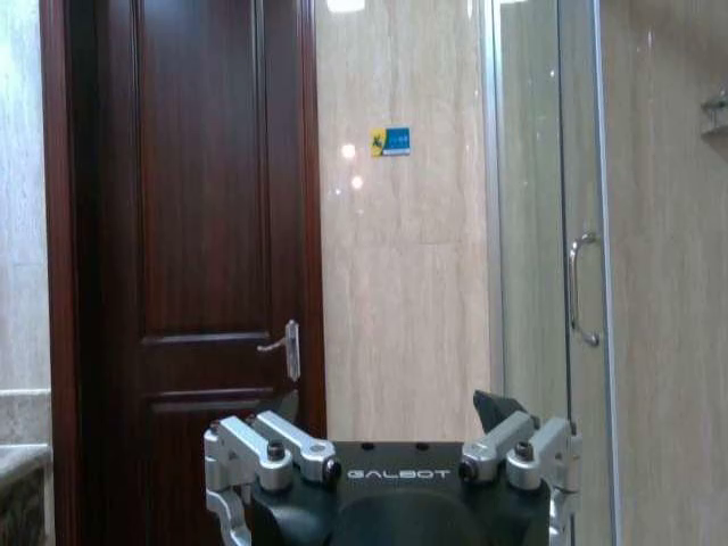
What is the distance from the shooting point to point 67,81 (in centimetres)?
110.3

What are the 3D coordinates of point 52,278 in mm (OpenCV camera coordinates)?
(-937, 2, 1089)

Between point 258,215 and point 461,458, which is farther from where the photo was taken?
point 258,215

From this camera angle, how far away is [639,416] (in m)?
1.078

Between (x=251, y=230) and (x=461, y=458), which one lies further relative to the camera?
(x=251, y=230)

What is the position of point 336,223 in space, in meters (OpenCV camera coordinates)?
(-0.089, -0.122, 1.105)

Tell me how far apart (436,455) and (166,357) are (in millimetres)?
1258

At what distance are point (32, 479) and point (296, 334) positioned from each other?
786 mm

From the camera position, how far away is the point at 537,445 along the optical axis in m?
0.135

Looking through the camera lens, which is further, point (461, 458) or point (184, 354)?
point (184, 354)

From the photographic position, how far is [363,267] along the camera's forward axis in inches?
43.30

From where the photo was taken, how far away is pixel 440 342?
109.1 centimetres

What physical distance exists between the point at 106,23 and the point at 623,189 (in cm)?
172.4

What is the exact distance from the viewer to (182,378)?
1.183m

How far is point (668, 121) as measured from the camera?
112.3 centimetres

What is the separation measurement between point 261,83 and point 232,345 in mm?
651

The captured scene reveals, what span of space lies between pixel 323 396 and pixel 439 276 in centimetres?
43.3

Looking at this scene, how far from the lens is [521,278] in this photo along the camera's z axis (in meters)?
1.037

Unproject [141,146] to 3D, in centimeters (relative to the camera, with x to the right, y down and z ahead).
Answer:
(-74.5, -32.7, 121.2)

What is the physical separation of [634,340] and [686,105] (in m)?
0.577

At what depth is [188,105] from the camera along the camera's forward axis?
1.211 meters
